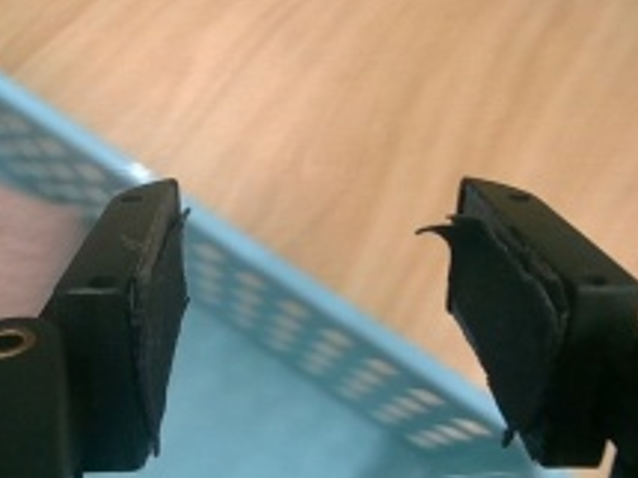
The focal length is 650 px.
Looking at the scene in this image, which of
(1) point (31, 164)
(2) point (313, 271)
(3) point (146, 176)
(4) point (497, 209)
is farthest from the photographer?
(2) point (313, 271)

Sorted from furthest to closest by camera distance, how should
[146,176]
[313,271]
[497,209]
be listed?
[313,271], [146,176], [497,209]

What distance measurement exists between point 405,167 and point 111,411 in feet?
0.739

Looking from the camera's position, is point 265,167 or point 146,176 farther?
point 265,167

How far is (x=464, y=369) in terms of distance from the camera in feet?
0.852

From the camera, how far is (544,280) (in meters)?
0.083

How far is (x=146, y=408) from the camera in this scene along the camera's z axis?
0.260 ft

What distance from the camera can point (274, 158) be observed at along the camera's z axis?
28.2 cm

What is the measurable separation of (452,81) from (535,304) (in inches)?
9.41

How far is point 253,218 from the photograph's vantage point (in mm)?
272

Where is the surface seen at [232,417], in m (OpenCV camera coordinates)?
(-0.033, 0.067, 0.241)

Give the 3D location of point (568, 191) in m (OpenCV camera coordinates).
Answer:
(0.110, -0.021, 0.293)

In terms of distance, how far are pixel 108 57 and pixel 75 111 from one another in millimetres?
31

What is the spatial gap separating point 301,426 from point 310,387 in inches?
0.58

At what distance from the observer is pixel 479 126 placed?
300mm

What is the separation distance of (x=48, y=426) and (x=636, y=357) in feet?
0.215

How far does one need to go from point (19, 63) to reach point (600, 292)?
0.930ft

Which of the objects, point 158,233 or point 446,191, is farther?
point 446,191

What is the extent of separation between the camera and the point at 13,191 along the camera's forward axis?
0.255 metres

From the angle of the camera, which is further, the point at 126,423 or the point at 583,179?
the point at 583,179

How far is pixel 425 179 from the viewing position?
287 millimetres

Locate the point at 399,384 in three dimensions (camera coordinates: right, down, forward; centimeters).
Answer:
(2.3, 4.2, 18.8)

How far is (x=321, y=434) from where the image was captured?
24.2cm
